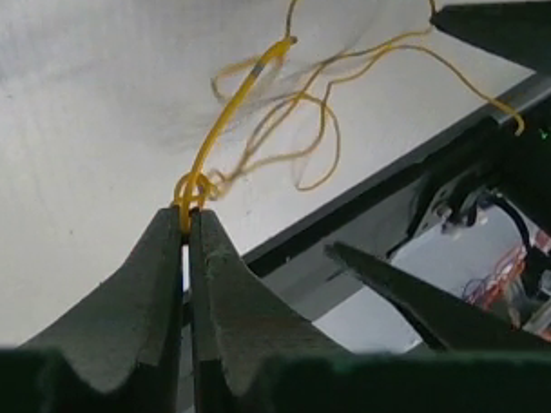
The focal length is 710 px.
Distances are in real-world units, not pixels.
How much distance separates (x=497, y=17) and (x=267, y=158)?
0.11 meters

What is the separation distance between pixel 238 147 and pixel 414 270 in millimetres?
392

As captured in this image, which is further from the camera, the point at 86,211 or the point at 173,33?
the point at 86,211

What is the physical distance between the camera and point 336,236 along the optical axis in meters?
0.43

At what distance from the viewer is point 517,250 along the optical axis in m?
0.95

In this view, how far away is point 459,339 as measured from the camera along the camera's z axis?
194 mm

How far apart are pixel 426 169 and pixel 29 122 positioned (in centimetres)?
30.5

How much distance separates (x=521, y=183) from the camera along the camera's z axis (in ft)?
1.68

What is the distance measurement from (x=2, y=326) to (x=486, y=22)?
19.5 cm

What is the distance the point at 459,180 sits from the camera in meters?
0.49

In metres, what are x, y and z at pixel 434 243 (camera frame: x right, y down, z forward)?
(0.128, 0.029, 0.607)

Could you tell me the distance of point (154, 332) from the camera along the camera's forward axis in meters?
0.08

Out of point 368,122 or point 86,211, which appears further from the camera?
point 368,122

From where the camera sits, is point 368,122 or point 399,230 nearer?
point 368,122

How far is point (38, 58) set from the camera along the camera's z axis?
0.551ft

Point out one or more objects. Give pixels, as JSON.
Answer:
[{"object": "orange cable", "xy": [247, 78]}]

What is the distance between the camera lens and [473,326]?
194 mm

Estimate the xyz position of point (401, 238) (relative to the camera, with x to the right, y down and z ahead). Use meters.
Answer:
(0.087, 0.021, 0.516)
